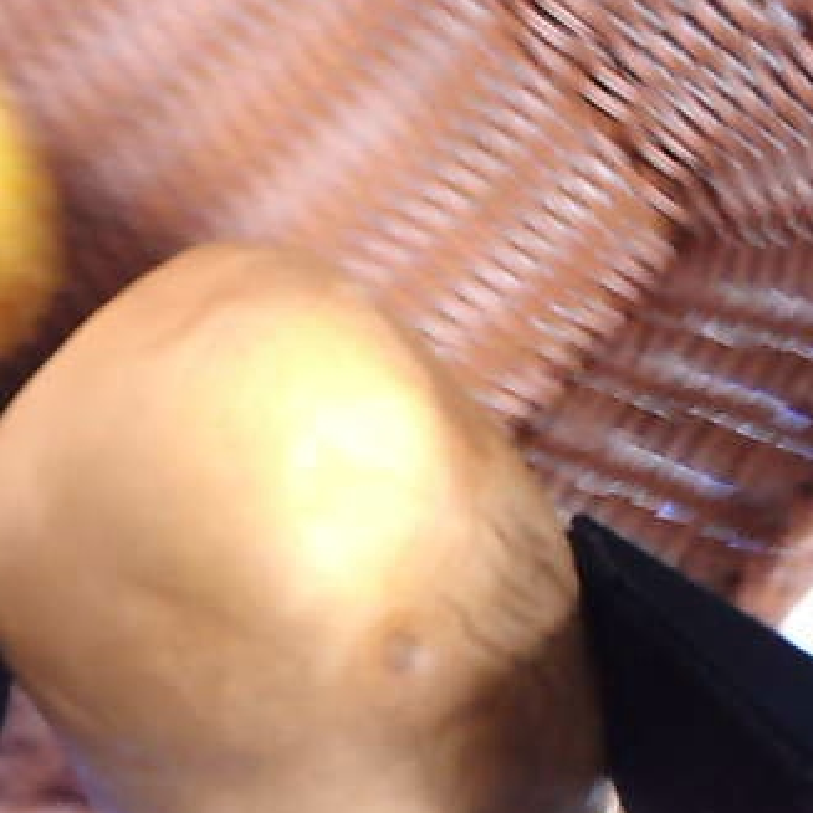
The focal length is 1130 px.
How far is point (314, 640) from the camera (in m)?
0.09
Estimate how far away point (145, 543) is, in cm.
8.9
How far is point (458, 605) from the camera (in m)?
0.09
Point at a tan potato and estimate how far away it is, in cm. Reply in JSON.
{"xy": [272, 575], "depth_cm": 8.7}
